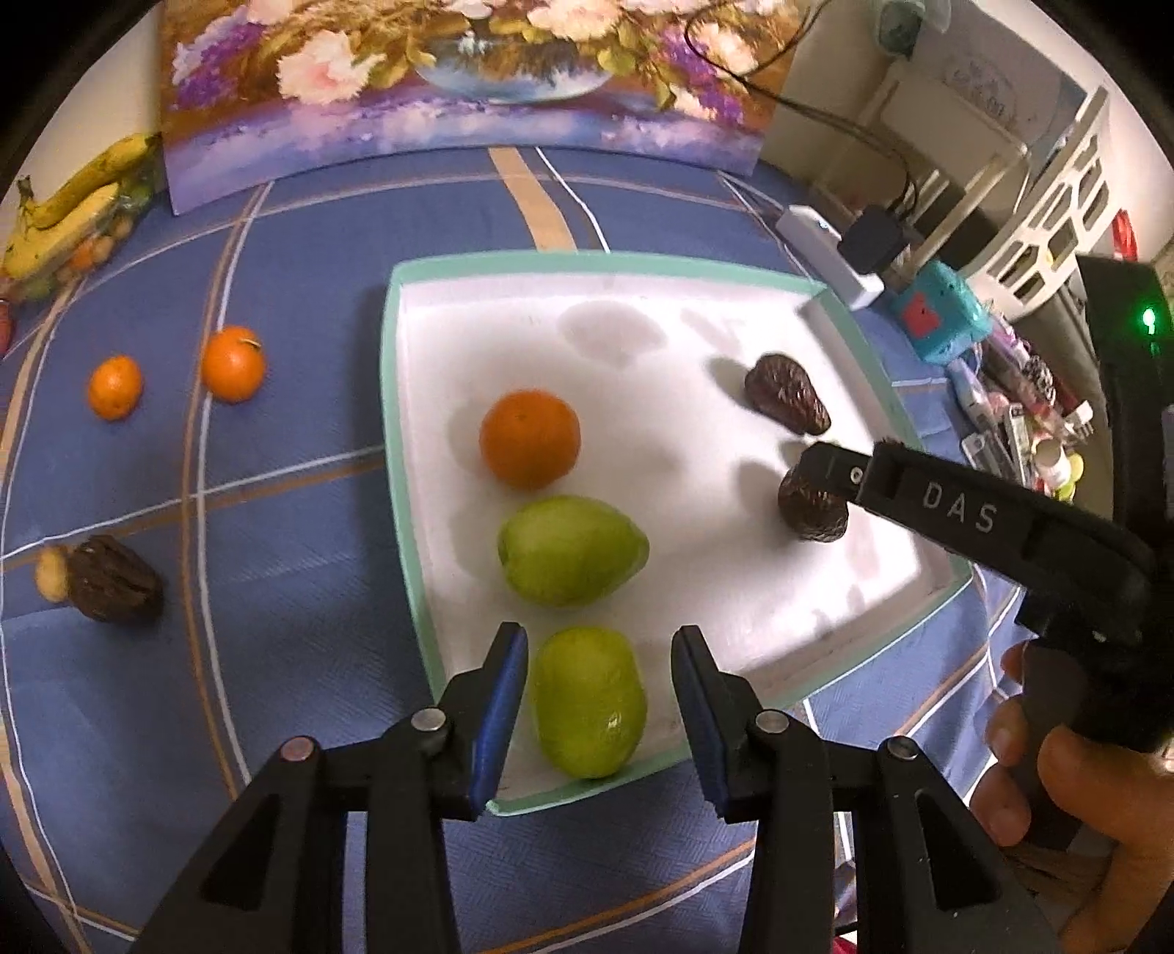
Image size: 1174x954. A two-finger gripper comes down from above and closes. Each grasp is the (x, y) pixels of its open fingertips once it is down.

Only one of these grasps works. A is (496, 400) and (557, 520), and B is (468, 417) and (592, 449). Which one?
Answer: B

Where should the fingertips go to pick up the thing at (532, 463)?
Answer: [[454, 437], [596, 473]]

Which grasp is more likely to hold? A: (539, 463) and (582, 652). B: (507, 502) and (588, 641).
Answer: B

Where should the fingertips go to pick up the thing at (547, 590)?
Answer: [[465, 613], [649, 511]]

